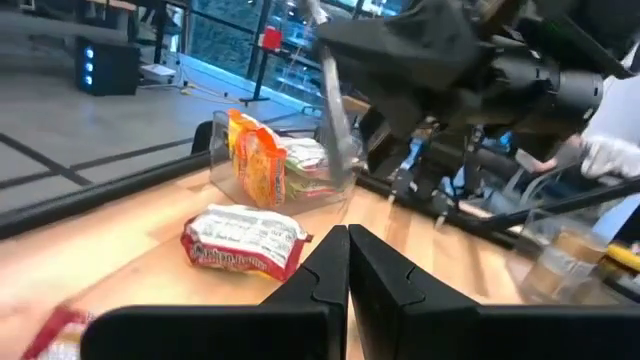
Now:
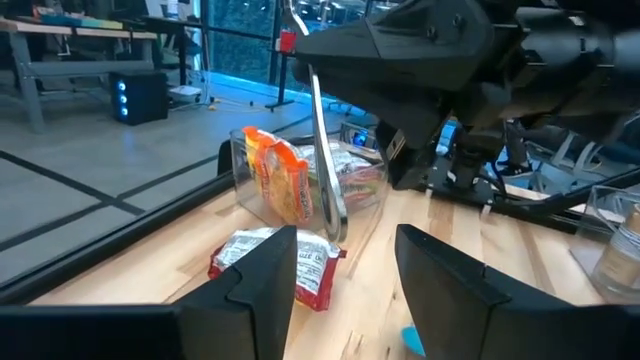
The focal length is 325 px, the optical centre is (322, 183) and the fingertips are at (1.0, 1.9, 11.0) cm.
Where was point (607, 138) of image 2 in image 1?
[543, 158]
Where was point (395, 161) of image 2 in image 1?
[375, 151]
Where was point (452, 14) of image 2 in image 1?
[444, 29]
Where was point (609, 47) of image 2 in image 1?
[556, 79]
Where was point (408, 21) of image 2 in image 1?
[408, 28]
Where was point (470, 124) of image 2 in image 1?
[446, 122]
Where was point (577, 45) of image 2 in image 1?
[533, 72]
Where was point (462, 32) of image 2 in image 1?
[453, 41]
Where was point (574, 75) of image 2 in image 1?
[528, 97]
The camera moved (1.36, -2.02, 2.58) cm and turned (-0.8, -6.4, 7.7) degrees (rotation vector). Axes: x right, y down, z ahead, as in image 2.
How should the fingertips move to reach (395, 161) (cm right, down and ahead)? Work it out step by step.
In image 1: (375, 151)
Lens distortion: small
With the camera's turn undone = (375, 151) rotated by (0.8, 6.4, -7.7) degrees = (408, 136)
Shift in y = 136 - 161 = -25 px
Pixels from centre = 136 - 183 = -47 px
Depth = (focal length * move down - pixels from centre * move ahead) / shift = (325 * (-2.02) - (-47) * 2.58) / (-25) = (-656.5 - (-121.26)) / (-25) = -535.24 / (-25) = 21.4 cm
Right of the camera = (x - centre x) * depth / focal length = (395 - 322) * 21.4 / 325 = 4.8 cm
Down from the camera = (y - centre y) * depth / focal length = (161 - 183) * 21.4 / 325 = -1.4 cm
Offset = (right, down, depth) - fingertips = (4.8, -1.4, 21.4) - (1.0, 1.9, 11.0) = (3.8, -3.3, 10.4) cm
Between the fingers? no
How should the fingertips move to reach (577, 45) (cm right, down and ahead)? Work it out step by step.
In image 1: (533, 72)
Lens distortion: small, but the parallax is too slight for a reliable depth
Estimated depth ≈ 15.6 cm
Right of the camera ≈ 12.4 cm
Down from the camera ≈ -6.7 cm
Offset = (right, down, depth) - fingertips = (12.4, -6.7, 15.6) - (1.0, 1.9, 11.0) = (11.4, -8.6, 4.6) cm
Between the fingers? no
